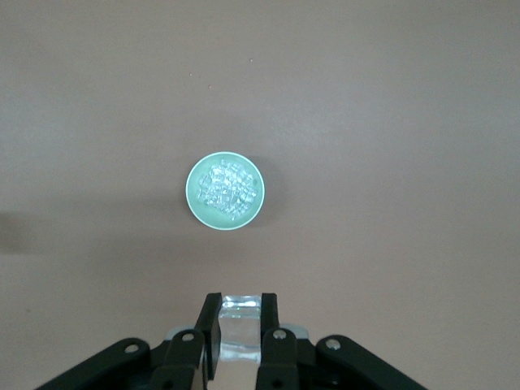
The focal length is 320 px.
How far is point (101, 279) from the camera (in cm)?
60.8
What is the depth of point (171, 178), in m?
0.586
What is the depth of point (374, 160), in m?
0.588
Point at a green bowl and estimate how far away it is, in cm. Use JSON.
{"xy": [214, 218], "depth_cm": 56.6}
